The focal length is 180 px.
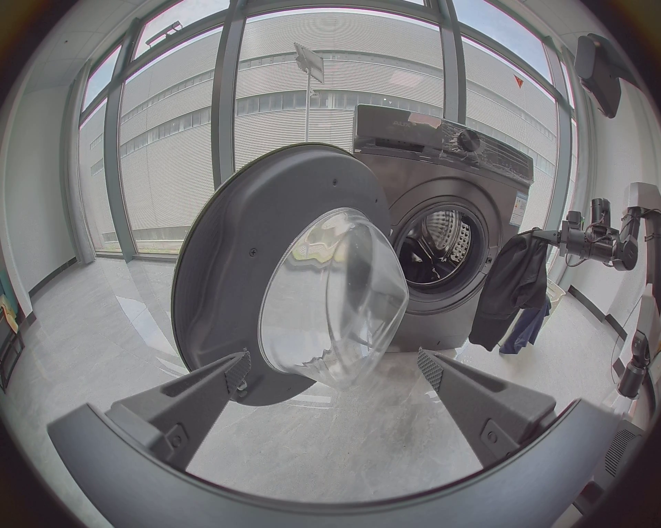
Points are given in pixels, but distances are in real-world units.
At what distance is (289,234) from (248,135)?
4.074ft

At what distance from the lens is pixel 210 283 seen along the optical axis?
5.40 inches

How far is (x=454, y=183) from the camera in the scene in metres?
0.386

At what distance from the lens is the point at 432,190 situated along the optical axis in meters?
0.405

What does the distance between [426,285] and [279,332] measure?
572 millimetres

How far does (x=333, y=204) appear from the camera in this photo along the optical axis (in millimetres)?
218

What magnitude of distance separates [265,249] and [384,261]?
202mm

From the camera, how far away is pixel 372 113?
329mm

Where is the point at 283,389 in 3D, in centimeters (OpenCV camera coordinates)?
(-7.8, 21.5, 25.9)

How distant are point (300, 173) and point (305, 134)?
1088mm

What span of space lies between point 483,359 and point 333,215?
96.3cm

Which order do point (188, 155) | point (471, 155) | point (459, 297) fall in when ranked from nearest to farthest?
point (471, 155) < point (459, 297) < point (188, 155)

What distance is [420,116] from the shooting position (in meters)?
0.320

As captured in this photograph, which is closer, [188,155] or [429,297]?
[429,297]

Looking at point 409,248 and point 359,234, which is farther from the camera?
point 409,248

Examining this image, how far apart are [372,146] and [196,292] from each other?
1.423ft

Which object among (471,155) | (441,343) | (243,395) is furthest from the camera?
(441,343)

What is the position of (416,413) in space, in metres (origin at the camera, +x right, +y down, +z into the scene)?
(0.294, 0.510, 0.459)

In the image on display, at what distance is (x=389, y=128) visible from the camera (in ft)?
1.104

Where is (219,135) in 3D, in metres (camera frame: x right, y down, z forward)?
(-0.674, -0.780, 0.833)

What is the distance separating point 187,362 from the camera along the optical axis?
5.50 inches

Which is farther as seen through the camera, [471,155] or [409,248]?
[409,248]

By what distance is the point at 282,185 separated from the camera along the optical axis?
153mm
